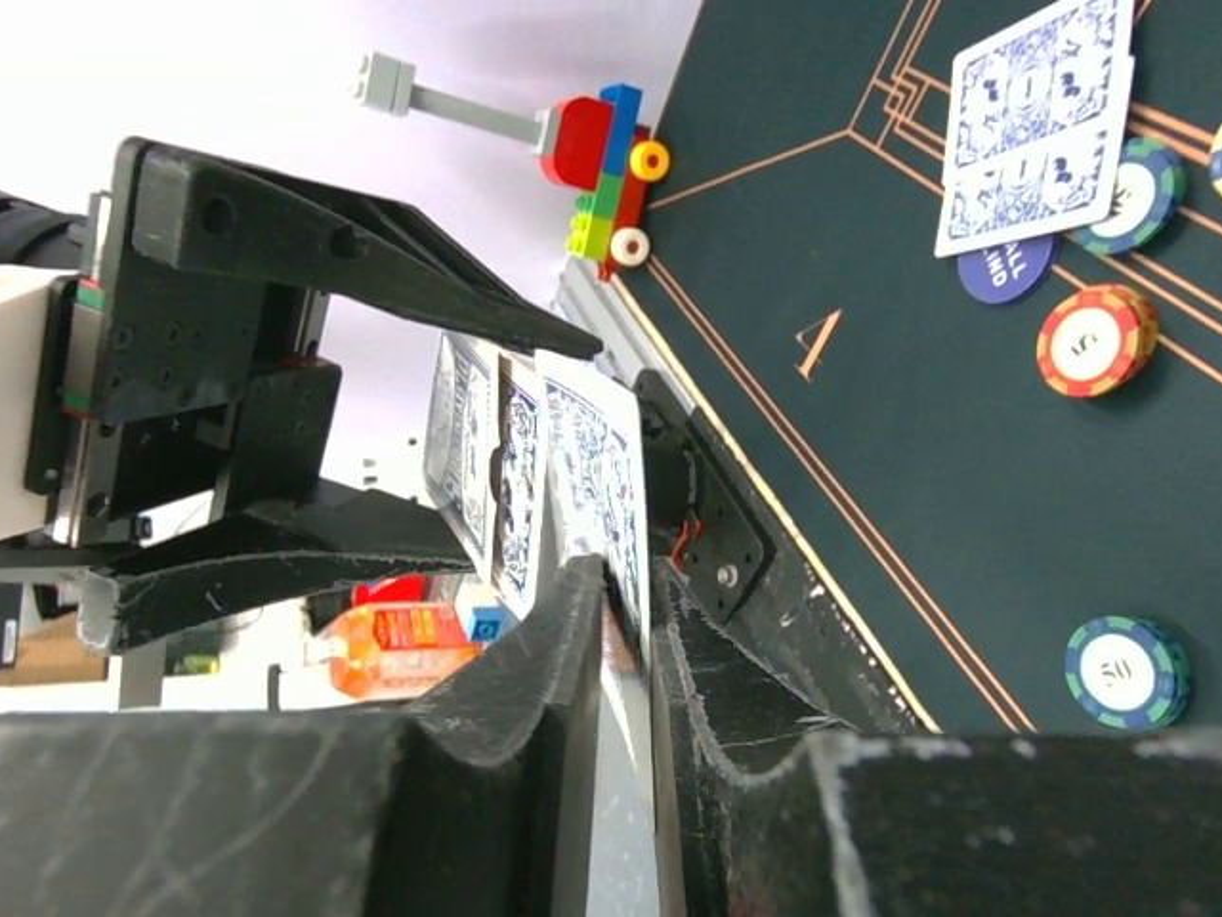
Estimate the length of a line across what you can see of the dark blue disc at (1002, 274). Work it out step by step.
True size ≈ 3.8 cm
Opposite edges: (962, 284), (1049, 264)
Size in the image = sqrt((1049 - 962)^2 + (284 - 264)^2) = 89 px
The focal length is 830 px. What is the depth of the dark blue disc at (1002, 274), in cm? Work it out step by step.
Depth = focal length * true size / size in the image = 830 * 3.8 / 89 = 35.4 cm
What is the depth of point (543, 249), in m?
0.741
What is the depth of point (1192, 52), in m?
0.296
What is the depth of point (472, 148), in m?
0.660
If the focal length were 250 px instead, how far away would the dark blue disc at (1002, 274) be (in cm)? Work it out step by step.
Depth = focal length * true size / size in the image = 250 * 3.8 / 89 = 10.7 cm
